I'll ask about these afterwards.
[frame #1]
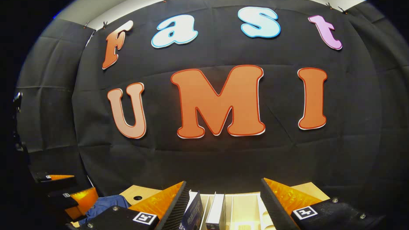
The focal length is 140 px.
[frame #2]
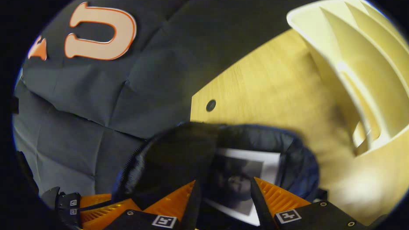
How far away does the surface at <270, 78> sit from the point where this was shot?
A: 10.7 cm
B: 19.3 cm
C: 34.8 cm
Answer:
C: 34.8 cm
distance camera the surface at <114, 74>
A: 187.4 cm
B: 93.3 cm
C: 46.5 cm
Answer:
C: 46.5 cm
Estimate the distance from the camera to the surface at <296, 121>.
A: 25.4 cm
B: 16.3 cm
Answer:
A: 25.4 cm
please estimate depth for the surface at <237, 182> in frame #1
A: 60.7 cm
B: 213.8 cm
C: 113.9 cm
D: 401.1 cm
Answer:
A: 60.7 cm
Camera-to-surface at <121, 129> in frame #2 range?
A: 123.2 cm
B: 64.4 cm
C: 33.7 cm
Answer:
B: 64.4 cm
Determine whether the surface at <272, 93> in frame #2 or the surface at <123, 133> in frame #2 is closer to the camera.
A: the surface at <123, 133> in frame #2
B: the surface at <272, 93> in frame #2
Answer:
B: the surface at <272, 93> in frame #2
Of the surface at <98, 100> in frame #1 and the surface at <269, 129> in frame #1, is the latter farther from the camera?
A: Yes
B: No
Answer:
B: No
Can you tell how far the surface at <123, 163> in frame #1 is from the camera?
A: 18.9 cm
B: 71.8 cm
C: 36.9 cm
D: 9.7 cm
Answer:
B: 71.8 cm
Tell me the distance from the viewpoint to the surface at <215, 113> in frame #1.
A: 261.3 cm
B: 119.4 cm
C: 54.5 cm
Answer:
C: 54.5 cm
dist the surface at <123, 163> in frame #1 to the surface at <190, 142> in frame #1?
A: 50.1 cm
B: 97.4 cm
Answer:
A: 50.1 cm
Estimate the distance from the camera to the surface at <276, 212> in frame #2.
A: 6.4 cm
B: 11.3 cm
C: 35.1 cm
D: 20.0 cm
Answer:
A: 6.4 cm
